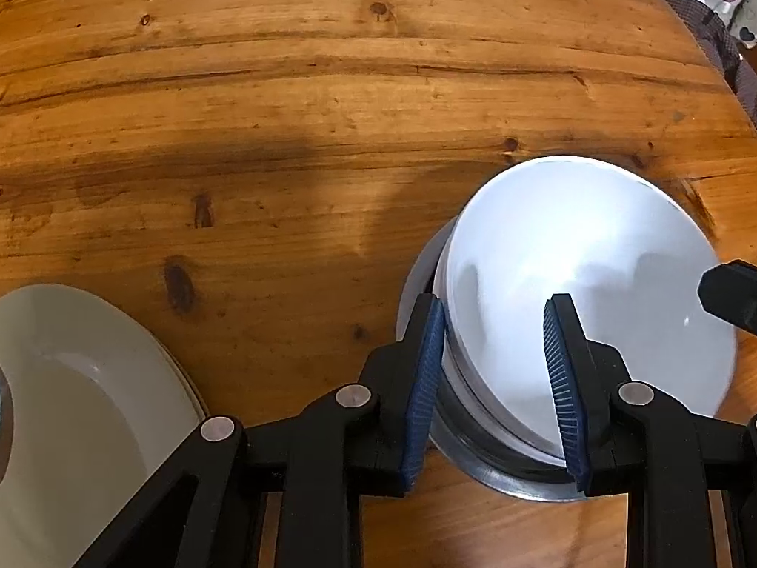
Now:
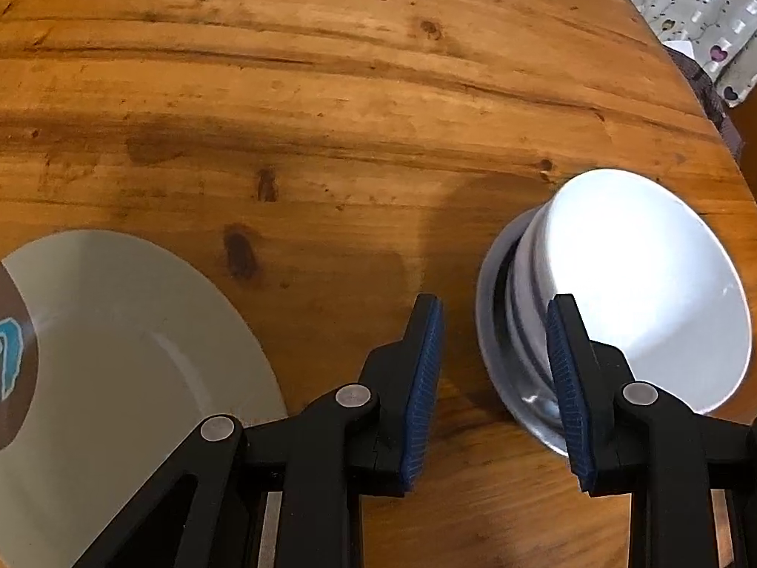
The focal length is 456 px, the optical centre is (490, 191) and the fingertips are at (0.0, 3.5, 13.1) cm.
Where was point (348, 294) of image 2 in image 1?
[285, 317]
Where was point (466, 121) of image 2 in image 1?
[417, 107]
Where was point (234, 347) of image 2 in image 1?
[161, 389]
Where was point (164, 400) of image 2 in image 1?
[113, 442]
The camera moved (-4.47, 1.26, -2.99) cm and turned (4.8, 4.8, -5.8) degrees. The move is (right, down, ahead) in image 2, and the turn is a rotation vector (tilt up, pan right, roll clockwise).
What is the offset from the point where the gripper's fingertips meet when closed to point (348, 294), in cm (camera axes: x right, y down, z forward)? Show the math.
Same point in image 1: (285, 317)
Lens distortion: too large to triangulate
Depth by eye ~ 19.4 cm
Right of the camera ~ -6.4 cm
Down from the camera ~ 4.6 cm
Offset = (right, down, depth) - fingertips = (-6.4, 4.6, 19.4) - (0.0, 3.5, 13.1) = (-6.4, 1.1, 6.3) cm
Between the fingers? no
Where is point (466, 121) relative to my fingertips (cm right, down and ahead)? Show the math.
Same point in image 1: (417, 107)
Lens distortion: small
Without the rotation = (417, 107) rotated by (-4.8, -4.8, 5.8) degrees = (385, 136)
Disparity in x = 385 - 466 = -81 px
Pixels from centre = 385 - 490 = -105 px
Depth = (focal length * move right - pixels from centre * move ahead) / disparity = (456 * (-4.47) - (-105) * (-2.99)) / (-81) = (-2038.32 - 313.95) / (-81) = -2352.27 / (-81) = 29.0 cm
Right of the camera = (x - centre x) * depth / focal length = (466 - 490) * 29.0 / 456 = -1.5 cm
Down from the camera = (y - centre y) * depth / focal length = (121 - 191) * 29.0 / 456 = -4.5 cm
Offset = (right, down, depth) - fingertips = (-1.5, -4.5, 29.0) - (0.0, 3.5, 13.1) = (-1.5, -8.0, 15.9) cm
Between the fingers? no
